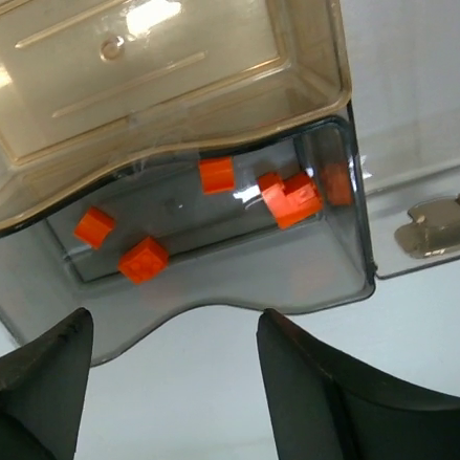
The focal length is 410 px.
<question>Which vertical line of a 3x3 composition grid lies farther from the small orange lego at column 146, row 261: right or left?</question>
<answer>right</answer>
<question>If this photo were rotated 90 degrees counterclockwise, would the small orange lego at column 146, row 261 end up nearer the top or bottom?</question>
<answer>bottom</answer>
